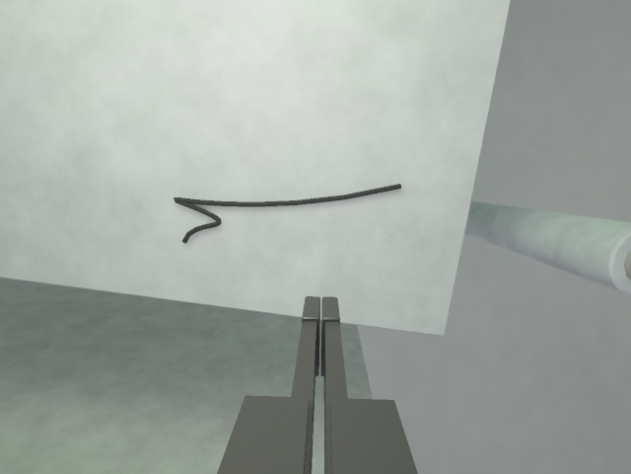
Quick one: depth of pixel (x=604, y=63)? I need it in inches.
49.9
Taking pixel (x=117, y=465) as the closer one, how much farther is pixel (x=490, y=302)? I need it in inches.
31.8
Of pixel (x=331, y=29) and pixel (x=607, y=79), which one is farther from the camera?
pixel (x=607, y=79)
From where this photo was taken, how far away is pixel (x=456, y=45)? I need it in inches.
15.9
